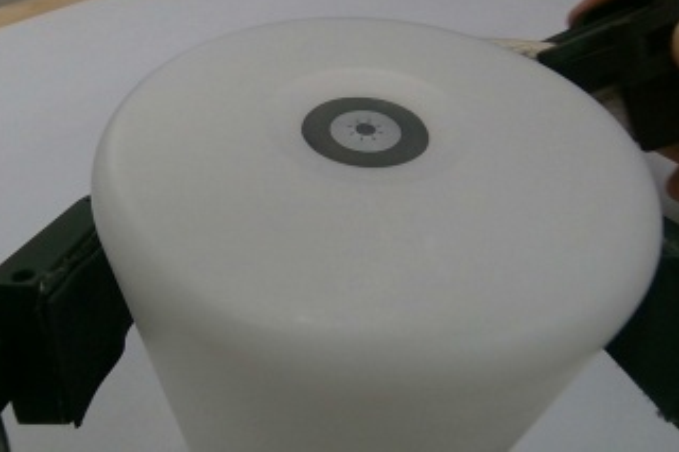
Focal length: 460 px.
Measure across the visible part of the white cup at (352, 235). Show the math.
Real span ≈ 6.8 cm
Edge pixels: (100, 235), (660, 235)
Span in the image = 660 − 100 = 560 px
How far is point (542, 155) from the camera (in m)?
0.062
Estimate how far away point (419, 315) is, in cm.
4.6
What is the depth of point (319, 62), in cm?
7.6
